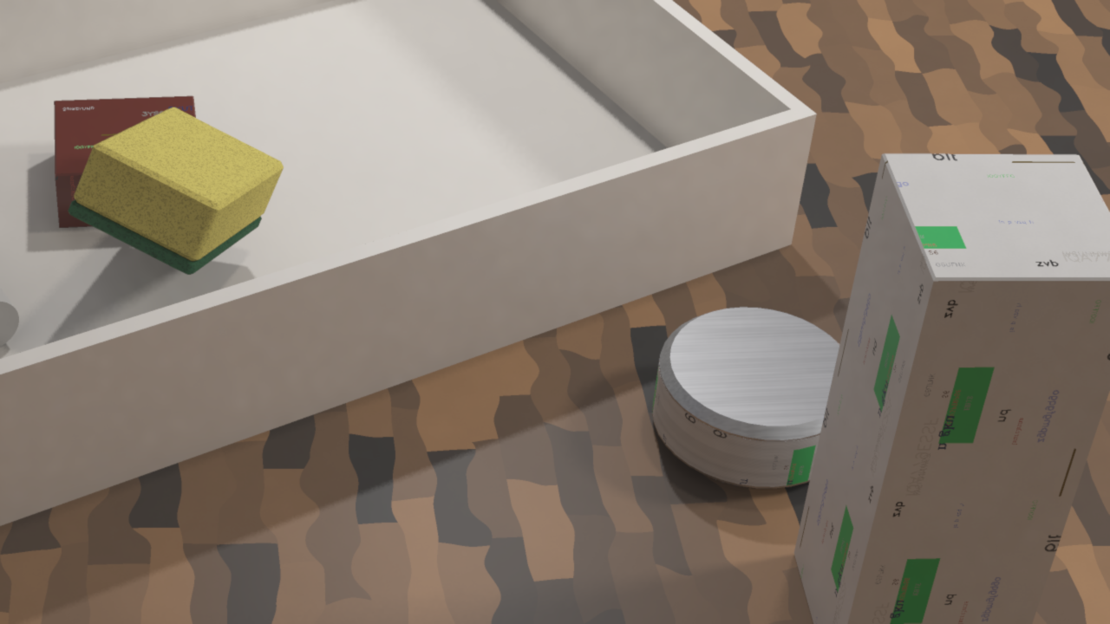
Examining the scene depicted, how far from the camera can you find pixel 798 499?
850 millimetres

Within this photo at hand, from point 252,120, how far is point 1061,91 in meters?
0.44

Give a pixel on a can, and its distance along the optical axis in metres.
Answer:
(745, 395), 0.845 metres

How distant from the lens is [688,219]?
935 mm

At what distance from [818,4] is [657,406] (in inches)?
15.39

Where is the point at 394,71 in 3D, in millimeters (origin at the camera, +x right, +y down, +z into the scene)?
(-84, -126, 1075)

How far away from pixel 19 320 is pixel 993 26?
581mm

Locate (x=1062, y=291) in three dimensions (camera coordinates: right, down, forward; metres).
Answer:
(0.163, -0.007, 0.658)

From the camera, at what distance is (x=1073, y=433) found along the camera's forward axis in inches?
27.54

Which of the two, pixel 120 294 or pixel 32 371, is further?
pixel 120 294

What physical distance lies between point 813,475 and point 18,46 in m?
0.48

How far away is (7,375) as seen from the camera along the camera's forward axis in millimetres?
760

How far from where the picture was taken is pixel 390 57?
3.562 feet

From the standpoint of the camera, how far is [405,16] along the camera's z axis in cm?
112.0

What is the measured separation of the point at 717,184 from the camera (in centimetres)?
93.2

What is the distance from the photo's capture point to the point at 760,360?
864mm

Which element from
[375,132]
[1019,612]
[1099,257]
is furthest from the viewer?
[375,132]

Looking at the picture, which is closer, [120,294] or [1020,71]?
[120,294]
